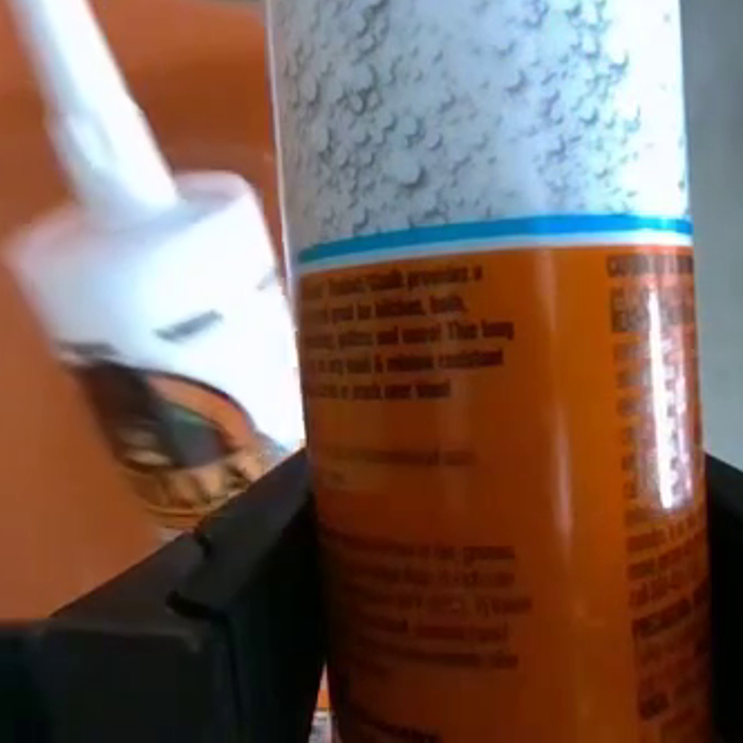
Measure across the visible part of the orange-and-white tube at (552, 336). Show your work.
True span ≈ 4.2 cm
Opposite edges: (301, 349), (694, 329)
Span in pixels = sqrt((694 - 301)^2 + (349 - 329)^2) = 394 px
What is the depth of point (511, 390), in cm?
6.9
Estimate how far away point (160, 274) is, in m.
0.144
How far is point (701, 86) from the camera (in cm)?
198.9
